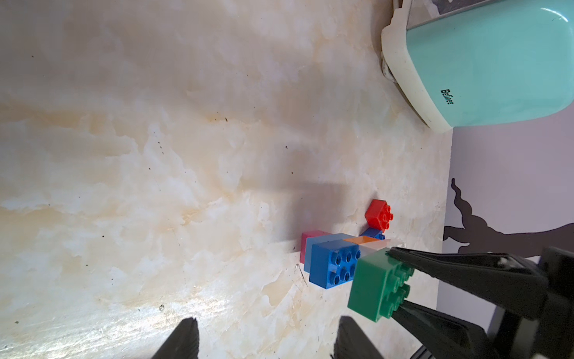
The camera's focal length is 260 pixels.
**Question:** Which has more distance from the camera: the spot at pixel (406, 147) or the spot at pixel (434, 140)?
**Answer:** the spot at pixel (434, 140)

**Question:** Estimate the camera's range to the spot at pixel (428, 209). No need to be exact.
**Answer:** 57 cm

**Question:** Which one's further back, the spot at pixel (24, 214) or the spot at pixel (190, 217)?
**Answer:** the spot at pixel (190, 217)

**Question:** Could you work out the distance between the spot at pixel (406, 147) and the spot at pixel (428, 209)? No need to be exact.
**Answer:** 17 cm

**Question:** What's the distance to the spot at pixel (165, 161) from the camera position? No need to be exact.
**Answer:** 17 cm

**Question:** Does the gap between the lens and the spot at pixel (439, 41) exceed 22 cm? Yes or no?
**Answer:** yes

